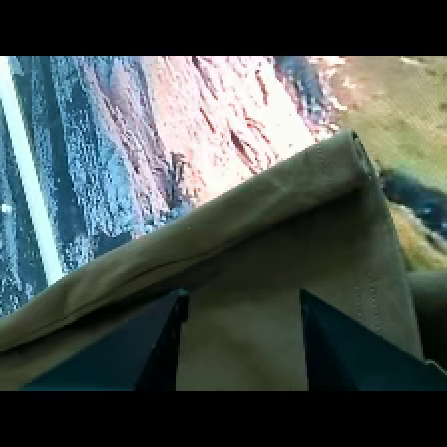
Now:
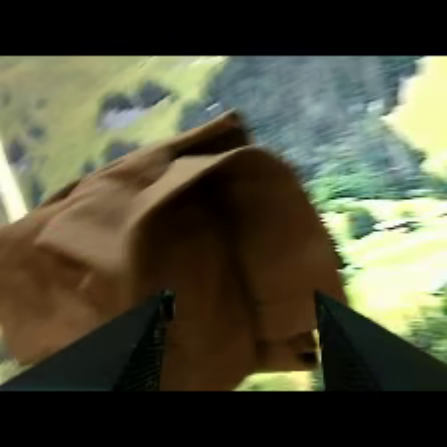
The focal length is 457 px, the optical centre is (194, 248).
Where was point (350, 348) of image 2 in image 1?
on the gripper
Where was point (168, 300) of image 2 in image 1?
on the gripper
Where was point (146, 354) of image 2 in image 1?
on the gripper
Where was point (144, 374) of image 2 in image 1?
on the gripper
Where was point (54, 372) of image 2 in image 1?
on the gripper
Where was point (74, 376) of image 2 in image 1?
on the gripper
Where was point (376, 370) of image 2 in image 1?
on the gripper
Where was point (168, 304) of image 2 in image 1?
on the gripper
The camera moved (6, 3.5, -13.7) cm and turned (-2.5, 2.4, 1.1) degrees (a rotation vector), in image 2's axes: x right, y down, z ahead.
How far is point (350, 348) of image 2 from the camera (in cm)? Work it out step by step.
Match in image 1: it moves with the camera, so can't triangulate
Estimated depth ≈ 12.5 cm
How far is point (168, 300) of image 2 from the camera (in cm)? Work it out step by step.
Match in image 1: it moves with the camera, so can't triangulate
Estimated depth ≈ 15.9 cm
